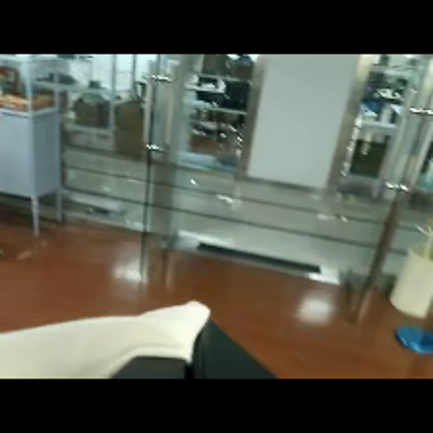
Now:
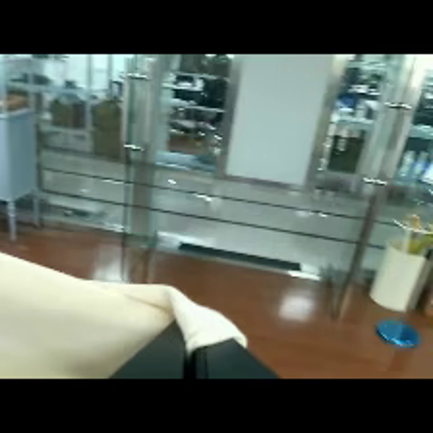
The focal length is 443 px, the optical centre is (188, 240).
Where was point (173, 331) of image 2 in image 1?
moved
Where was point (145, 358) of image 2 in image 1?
on the gripper
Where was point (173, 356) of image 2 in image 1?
on the gripper
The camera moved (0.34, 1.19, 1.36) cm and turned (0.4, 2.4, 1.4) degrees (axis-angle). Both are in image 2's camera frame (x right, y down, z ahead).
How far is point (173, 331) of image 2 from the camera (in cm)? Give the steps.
Match in image 1: it moved, so can't triangulate
Estimated depth ≈ 17.4 cm
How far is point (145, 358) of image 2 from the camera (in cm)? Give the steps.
Match in image 1: it moves with the camera, so can't triangulate
Estimated depth ≈ 14.5 cm
